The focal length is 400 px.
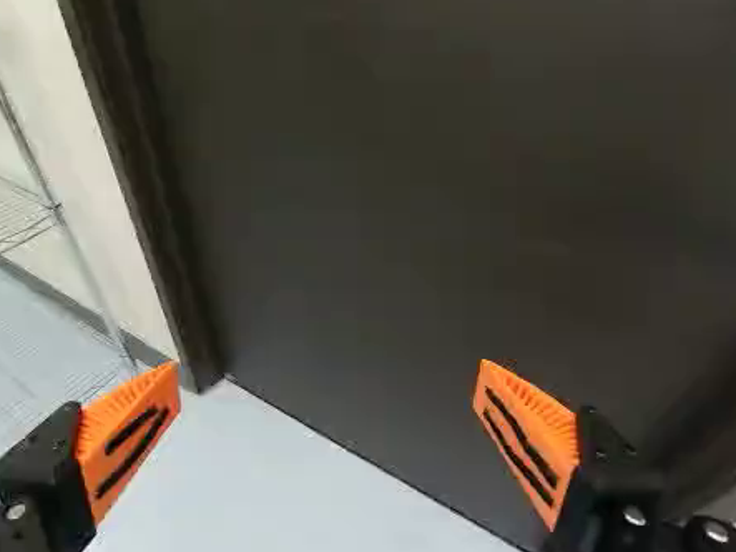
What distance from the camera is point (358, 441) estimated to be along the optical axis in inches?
35.98

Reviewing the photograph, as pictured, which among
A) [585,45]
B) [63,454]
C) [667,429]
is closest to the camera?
[63,454]

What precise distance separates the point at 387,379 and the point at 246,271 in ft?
1.103

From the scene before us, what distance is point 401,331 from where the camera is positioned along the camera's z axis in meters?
0.646

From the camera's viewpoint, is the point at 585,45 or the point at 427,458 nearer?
the point at 585,45

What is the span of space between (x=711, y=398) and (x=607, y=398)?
99 mm

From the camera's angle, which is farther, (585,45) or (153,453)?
(153,453)

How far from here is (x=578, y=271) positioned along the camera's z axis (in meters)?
0.475

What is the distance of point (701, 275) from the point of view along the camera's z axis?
426 mm

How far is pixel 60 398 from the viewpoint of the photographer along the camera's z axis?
950 mm

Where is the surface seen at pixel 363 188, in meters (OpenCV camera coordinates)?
(-0.009, -0.116, 0.536)

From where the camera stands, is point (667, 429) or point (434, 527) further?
point (434, 527)

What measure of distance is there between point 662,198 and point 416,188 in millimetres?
240

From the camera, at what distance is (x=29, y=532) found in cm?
8.7

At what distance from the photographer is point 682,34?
0.344 meters

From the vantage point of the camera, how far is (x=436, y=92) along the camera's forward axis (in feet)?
1.435

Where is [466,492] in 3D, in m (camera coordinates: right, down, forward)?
(0.196, 0.445, 0.830)

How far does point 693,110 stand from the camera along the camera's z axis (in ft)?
1.206

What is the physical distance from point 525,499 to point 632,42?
2.371 ft

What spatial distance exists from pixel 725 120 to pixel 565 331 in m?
0.257

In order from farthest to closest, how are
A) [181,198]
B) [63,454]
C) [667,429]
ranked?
[181,198]
[667,429]
[63,454]

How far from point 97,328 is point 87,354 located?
0.086 metres

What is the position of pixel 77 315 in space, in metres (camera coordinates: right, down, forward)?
(-0.910, 0.123, 1.130)
